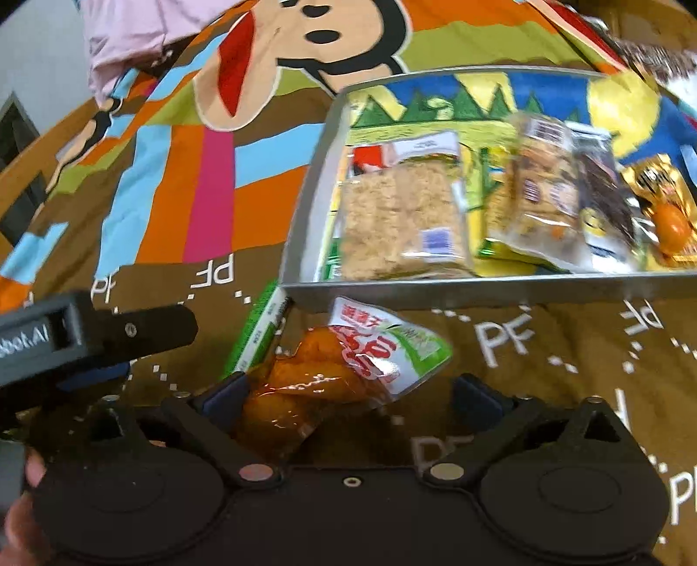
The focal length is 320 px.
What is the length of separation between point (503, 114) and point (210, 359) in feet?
1.056

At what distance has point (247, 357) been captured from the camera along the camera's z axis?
6.78 inches

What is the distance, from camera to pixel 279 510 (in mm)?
46

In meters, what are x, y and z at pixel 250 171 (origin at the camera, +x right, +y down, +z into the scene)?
(-0.093, -0.118, 0.270)

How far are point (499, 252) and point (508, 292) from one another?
3.1cm

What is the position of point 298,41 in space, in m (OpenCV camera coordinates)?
(-0.071, -0.342, 0.324)

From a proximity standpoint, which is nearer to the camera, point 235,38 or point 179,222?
point 179,222

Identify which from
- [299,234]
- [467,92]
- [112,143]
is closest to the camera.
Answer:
[299,234]

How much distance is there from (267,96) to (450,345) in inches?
12.70

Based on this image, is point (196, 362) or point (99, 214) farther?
point (99, 214)

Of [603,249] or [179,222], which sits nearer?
[603,249]

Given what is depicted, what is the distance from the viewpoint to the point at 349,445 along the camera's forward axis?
0.440 ft

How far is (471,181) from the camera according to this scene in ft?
0.727

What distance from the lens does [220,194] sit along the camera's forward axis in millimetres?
261

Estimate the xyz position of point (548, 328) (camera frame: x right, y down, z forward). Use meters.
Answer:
(0.103, 0.014, 0.149)

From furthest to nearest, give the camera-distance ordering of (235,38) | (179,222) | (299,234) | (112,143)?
1. (112,143)
2. (235,38)
3. (179,222)
4. (299,234)

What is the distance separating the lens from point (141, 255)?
0.714ft

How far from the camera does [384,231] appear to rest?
185 millimetres

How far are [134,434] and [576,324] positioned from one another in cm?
19.2

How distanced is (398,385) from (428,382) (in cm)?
1.6

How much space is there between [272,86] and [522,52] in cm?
30.4

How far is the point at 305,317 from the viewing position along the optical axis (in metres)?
0.190

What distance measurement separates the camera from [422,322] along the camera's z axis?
6.78 inches
